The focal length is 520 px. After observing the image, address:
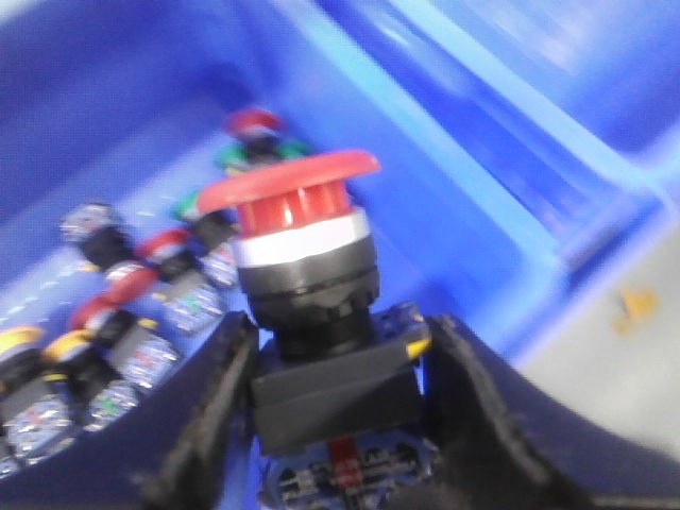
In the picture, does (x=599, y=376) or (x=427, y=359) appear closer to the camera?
(x=427, y=359)

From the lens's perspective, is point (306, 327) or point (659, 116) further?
point (659, 116)

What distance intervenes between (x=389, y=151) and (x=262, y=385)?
216mm

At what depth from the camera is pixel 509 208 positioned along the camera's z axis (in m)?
0.245

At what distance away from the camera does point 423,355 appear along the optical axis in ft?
0.339

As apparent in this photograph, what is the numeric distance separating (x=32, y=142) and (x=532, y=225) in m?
0.346

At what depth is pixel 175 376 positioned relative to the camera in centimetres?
8.3

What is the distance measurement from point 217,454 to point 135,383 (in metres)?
0.314

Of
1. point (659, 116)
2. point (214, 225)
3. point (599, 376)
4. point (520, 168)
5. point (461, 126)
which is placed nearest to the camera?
point (520, 168)

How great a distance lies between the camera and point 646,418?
40.50 inches

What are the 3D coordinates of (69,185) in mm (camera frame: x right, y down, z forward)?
(-223, -38, 433)

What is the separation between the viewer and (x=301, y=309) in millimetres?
93

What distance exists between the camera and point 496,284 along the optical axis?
288 millimetres

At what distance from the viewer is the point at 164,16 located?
0.372 m

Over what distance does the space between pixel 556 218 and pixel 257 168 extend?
0.200 metres

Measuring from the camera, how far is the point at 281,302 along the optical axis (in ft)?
0.308

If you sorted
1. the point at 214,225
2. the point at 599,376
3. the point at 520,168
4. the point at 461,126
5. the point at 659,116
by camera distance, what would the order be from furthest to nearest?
the point at 599,376
the point at 659,116
the point at 214,225
the point at 461,126
the point at 520,168

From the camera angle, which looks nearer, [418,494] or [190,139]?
[418,494]

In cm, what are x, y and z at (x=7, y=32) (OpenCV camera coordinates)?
(-19.4, -11.6, 30.5)

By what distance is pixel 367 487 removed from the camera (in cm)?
9.4

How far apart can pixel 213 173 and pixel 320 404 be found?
0.364 meters

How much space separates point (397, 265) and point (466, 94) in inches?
5.90

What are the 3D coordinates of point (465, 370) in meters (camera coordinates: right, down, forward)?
(0.020, 0.022, 0.084)
